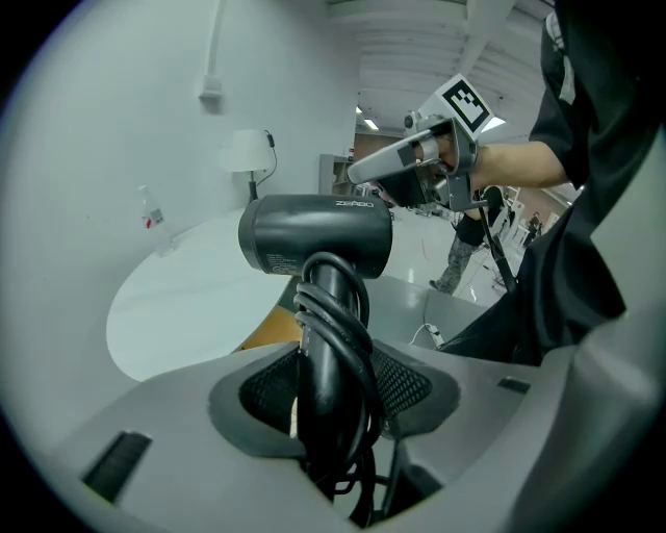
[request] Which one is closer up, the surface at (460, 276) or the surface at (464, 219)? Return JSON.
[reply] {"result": "surface at (464, 219)"}
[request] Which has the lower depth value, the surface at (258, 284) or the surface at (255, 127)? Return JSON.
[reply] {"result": "surface at (258, 284)"}
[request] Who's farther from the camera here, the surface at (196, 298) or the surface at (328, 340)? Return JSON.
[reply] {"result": "surface at (196, 298)"}
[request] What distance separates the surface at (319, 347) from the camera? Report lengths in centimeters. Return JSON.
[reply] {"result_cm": 9.7}
